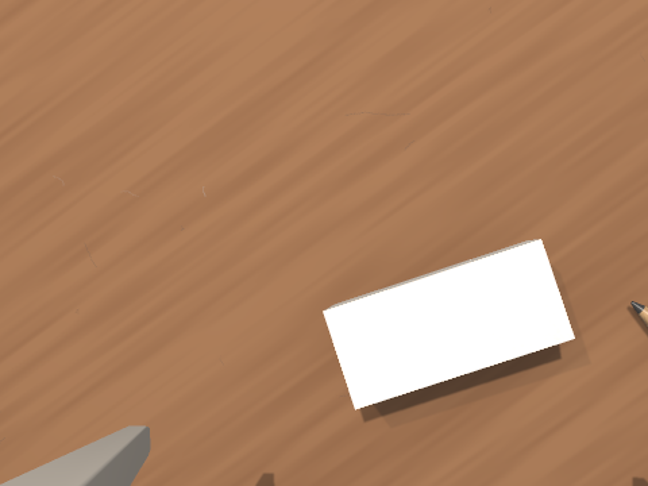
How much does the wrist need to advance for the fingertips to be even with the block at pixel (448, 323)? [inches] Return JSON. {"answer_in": 3.0}
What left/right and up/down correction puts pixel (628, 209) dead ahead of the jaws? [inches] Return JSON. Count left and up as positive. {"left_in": -2.5, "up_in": 1.0}
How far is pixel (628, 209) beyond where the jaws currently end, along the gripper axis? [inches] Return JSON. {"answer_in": 4.3}
